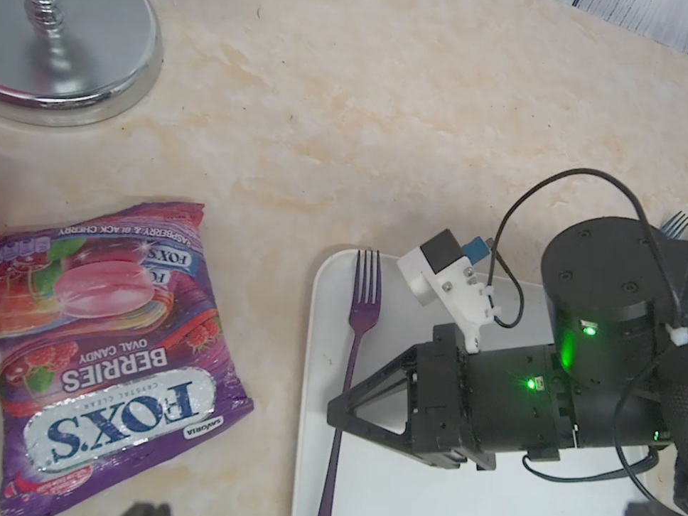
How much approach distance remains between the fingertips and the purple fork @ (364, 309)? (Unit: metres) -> 0.238m or so.
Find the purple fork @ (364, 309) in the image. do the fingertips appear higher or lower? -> In the image, the fingertips appear lower than the purple fork @ (364, 309).
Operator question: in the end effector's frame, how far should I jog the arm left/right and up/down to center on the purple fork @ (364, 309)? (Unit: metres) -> Shift 0.011m left and 0.118m down.
